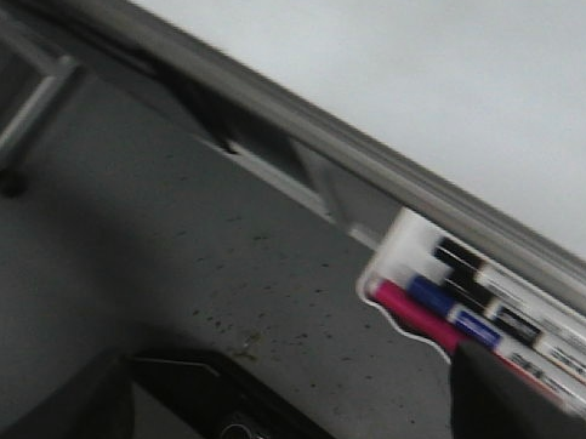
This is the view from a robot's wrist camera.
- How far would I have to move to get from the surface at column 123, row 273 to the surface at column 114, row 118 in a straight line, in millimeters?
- 339 millimeters
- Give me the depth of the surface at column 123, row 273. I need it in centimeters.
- 119.0 centimeters
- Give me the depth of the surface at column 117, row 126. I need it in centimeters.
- 127.2 centimeters
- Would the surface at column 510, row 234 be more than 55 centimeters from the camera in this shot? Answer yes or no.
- No
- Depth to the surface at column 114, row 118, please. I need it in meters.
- 1.278 meters
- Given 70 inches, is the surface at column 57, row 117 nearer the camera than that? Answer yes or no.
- Yes
